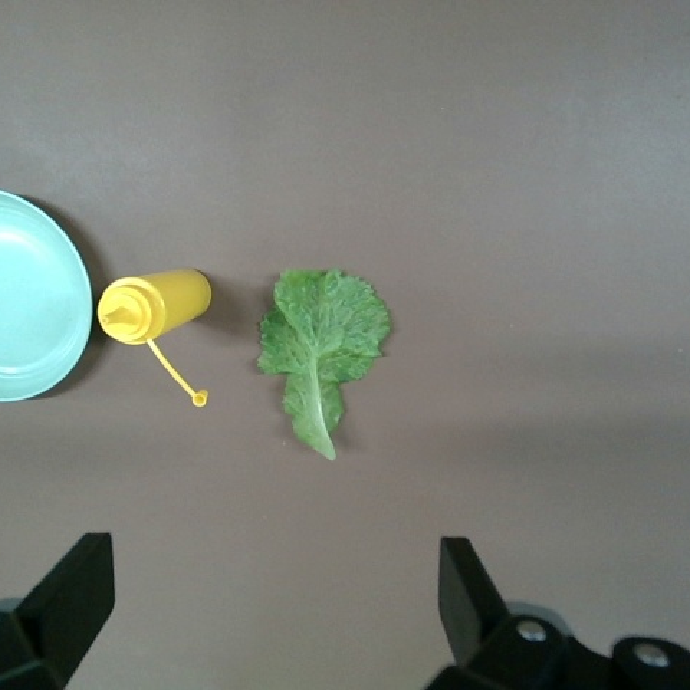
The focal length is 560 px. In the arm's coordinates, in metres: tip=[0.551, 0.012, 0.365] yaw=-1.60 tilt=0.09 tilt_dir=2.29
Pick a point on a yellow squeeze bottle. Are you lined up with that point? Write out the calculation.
Yellow squeeze bottle: at (140, 308)
Where the gripper would land: (328, 346)
Offset right in the picture: about -0.121 m
Offset up in the picture: about 0.049 m
Picture right, in the arm's axes = (cos(yaw), sin(yaw)) = (cos(-1.60), sin(-1.60)) = (-0.029, -1.000)
Picture up, in the arm's axes = (-sin(yaw), cos(yaw)) = (1.000, -0.029)
Move = offset right * picture right + offset up * picture up = -0.121 * (-0.029, -1.000) + 0.049 * (1.000, -0.029) = (0.053, 0.120) m
Target = tip + move = (0.551, 0.012) + (0.053, 0.120) = (0.604, 0.132) m
Length of the move = sqrt(0.053^2 + 0.120^2) = 0.131 m
Lined up (within 0.02 m)? 0.131 >= 0.02, so no
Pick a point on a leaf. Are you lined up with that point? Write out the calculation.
Leaf: at (325, 327)
Where the gripper would land: (328, 346)
Offset right in the picture: about -0.001 m
Offset up in the picture: about 0.017 m
Picture right, in the arm's axes = (cos(yaw), sin(yaw)) = (cos(-1.60), sin(-1.60)) = (-0.029, -1.000)
Picture up, in the arm's axes = (-sin(yaw), cos(yaw)) = (1.000, -0.029)
Move = offset right * picture right + offset up * picture up = -0.001 * (-0.029, -1.000) + 0.017 * (1.000, -0.029) = (0.017, 0.001) m
Target = tip + move = (0.551, 0.012) + (0.017, 0.001) = (0.568, 0.013) m
Length of the move = sqrt(0.017^2 + 0.001^2) = 0.017 m
Lined up (within 0.02 m)? 0.017 < 0.02, so yes
